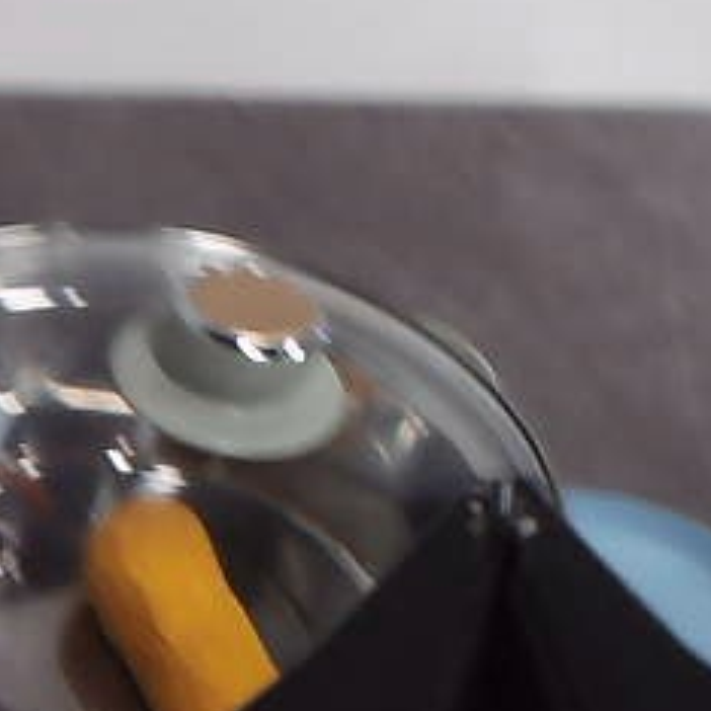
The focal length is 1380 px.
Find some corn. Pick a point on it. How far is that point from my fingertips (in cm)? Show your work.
Where the fingertips would meet: pixel (498, 526), depth ≈ 13.3 cm
Corn: pixel (162, 597), depth ≈ 42.6 cm
Ahead = object depth − fingertip depth = 42.6 − 13.3 = 29.3 cm
Right of the fingertips ≈ -10.4 cm
Down from the fingertips ≈ 8.1 cm
Straight-line distance = √(ahead² + right² + down²) = √(29.3² + (-10.4)² + 8.1²) = 32.1 cm
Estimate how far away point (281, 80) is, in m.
1.00
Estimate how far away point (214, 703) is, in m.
0.41
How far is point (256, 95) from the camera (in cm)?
97.2
